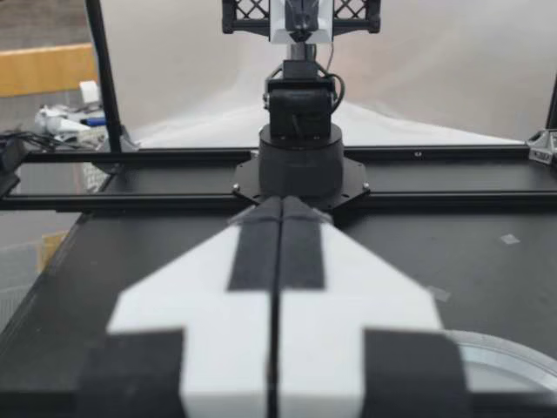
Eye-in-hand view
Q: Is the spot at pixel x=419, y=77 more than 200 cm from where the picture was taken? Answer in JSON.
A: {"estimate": false}
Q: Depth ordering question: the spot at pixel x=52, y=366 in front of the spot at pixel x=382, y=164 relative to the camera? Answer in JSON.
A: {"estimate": true}
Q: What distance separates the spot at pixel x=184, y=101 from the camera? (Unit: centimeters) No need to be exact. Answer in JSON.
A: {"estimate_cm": 99}
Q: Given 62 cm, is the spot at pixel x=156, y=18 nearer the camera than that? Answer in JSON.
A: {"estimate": false}
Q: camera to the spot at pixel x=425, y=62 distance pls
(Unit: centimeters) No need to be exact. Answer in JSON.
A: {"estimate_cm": 99}
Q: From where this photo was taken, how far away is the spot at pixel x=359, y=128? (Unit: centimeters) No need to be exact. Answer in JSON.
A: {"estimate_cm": 104}
